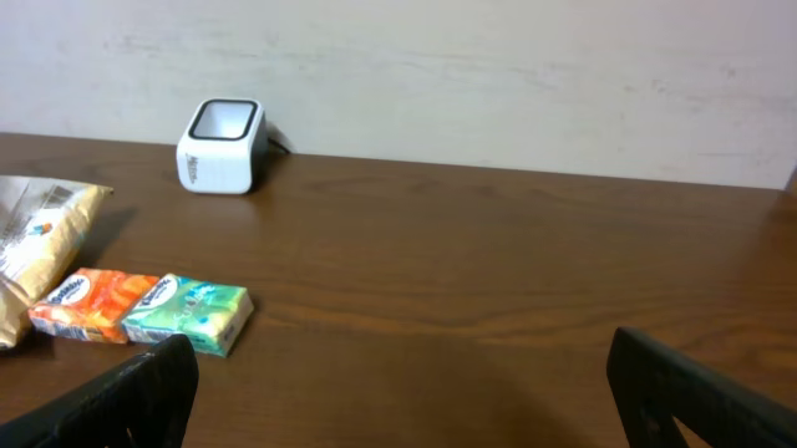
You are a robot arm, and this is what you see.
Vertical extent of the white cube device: 0.087 m.
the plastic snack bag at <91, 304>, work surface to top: 0.032 m.
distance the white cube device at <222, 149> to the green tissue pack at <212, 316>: 0.248 m.
